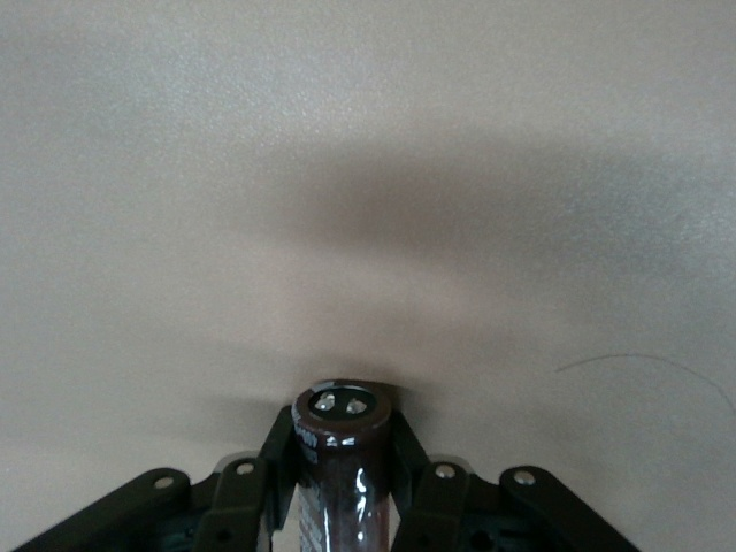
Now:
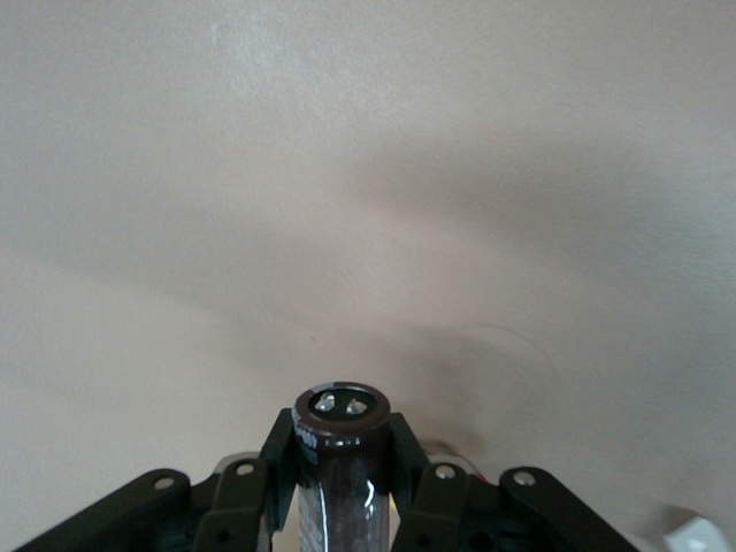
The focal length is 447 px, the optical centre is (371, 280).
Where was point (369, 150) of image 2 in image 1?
[406, 98]
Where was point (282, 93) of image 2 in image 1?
[250, 23]
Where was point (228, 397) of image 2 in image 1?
hidden
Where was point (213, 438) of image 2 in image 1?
out of view
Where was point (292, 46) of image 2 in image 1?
out of view
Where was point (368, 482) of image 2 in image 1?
moved
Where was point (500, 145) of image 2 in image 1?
[626, 59]
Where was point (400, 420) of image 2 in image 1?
on the gripper
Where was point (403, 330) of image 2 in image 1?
[487, 383]
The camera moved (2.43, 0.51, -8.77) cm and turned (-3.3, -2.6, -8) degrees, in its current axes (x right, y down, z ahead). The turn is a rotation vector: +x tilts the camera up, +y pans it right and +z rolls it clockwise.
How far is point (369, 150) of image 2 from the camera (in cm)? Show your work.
Same point in image 1: (406, 98)
Lens distortion: small
With the camera's turn undone = (406, 98) rotated by (3.3, 2.6, 8) degrees = (455, 74)
Shift in x = 455 - 369 = 86 px
Pixels from centre = 455 - 371 = 84 px
Depth = (focal length * move right - pixels from centre * move ahead) / shift = (447 * 2.43 - 84 * (-8.77)) / 86 = (1086.21 - (-736.68)) / 86 = 1822.89 / 86 = 21.2 cm
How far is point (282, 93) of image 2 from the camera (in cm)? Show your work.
Same point in image 1: (250, 23)
Lens distortion: small
With the camera's turn undone = (250, 23) rotated by (3.3, 2.6, 8) degrees = (307, -23)
Shift in y = -23 - 93 = -116 px
Pixels from centre = -23 - 280 = -303 px
Depth = (focal length * move down - pixels from centre * move ahead) / shift = (447 * 0.51 - (-303) * (-8.77)) / (-116) = (227.97 - 2657.31) / (-116) = -2429.34 / (-116) = 20.9 cm
